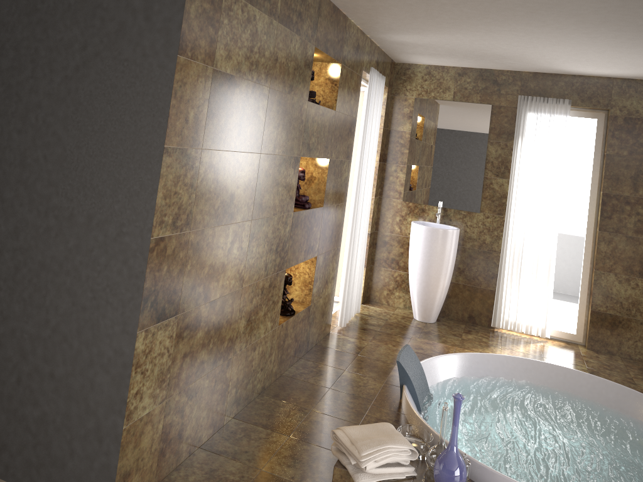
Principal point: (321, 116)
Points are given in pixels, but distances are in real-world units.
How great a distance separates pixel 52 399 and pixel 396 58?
4.18 metres

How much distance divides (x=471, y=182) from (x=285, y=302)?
251 centimetres

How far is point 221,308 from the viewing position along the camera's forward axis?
267 centimetres

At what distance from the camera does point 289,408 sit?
3.10 metres

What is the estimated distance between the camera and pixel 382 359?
402 centimetres

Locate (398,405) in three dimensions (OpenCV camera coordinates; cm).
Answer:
(43, 162, 304)

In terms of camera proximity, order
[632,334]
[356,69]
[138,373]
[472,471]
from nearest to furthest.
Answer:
1. [138,373]
2. [472,471]
3. [356,69]
4. [632,334]

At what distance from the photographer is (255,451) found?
2.63 meters

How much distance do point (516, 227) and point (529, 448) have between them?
100 inches

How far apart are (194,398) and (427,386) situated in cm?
156

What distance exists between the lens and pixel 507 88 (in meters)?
5.36

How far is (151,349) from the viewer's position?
2.15 m

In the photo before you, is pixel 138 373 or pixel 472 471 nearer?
pixel 138 373

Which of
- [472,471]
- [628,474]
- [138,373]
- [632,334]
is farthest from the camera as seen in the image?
[632,334]

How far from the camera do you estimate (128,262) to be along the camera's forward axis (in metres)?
2.10

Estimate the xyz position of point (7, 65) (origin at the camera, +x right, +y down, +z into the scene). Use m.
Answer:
(-1.40, -0.23, 2.41)

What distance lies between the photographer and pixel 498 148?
5.33 metres

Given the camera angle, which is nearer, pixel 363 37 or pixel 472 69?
pixel 363 37

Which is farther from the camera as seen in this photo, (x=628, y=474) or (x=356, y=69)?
(x=356, y=69)

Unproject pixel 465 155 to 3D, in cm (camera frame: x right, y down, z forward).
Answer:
(144, 39, 542)

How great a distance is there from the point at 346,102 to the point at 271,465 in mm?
2487

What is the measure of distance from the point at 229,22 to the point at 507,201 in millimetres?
3744

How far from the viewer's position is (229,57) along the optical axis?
2.50m
